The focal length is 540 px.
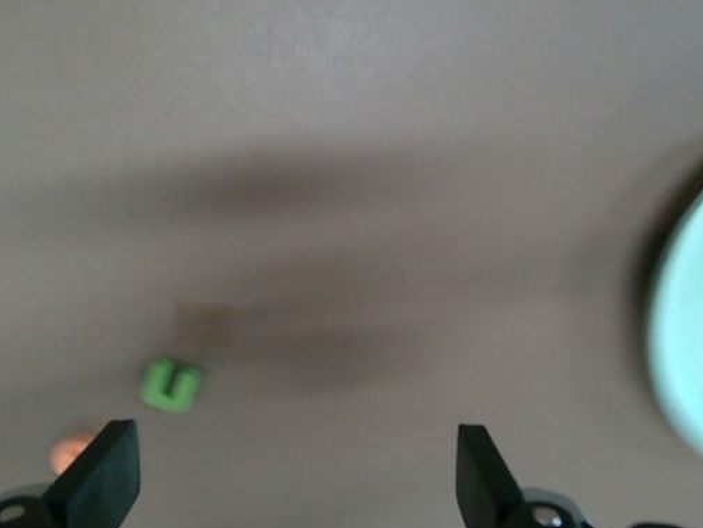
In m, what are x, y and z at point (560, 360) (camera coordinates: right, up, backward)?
(0.113, -0.052, -0.298)

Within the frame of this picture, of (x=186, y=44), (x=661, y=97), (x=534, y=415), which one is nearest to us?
(x=186, y=44)

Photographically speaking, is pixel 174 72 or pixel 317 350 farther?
pixel 317 350

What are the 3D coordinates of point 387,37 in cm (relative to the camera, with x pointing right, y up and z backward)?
(1.6, 10.5, -24.6)

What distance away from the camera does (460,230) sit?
0.274 m

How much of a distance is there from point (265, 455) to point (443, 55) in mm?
228

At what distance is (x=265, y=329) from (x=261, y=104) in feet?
0.372

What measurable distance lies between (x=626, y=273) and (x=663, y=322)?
0.103 feet

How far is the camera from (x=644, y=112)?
264 millimetres

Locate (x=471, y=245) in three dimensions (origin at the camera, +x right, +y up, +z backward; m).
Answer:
(0.061, 0.009, -0.277)

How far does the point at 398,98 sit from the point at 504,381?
0.161 m

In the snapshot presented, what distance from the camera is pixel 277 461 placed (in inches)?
11.94

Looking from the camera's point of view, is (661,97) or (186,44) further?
(661,97)

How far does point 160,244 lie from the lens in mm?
265

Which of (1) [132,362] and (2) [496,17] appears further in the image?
(1) [132,362]

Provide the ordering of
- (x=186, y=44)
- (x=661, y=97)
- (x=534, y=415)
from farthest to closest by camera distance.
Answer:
(x=534, y=415)
(x=661, y=97)
(x=186, y=44)

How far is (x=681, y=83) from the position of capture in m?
0.261

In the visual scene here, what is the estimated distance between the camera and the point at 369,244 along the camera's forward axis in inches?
10.74

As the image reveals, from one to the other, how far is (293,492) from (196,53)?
0.238m

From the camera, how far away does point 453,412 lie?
303mm

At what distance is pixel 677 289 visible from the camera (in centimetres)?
27.8

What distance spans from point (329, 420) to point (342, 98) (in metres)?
0.170

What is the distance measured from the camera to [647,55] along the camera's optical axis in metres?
0.257
